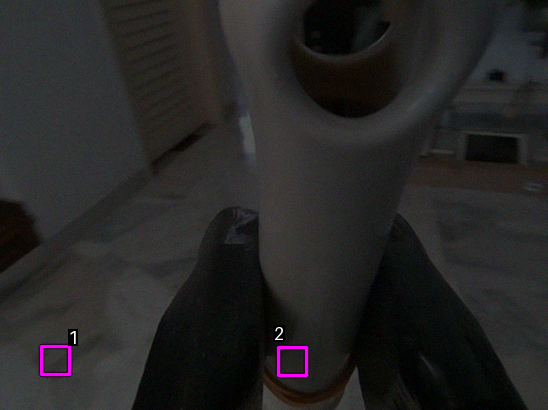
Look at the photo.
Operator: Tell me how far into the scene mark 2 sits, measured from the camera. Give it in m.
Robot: 0.082
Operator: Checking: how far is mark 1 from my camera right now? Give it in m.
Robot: 1.051
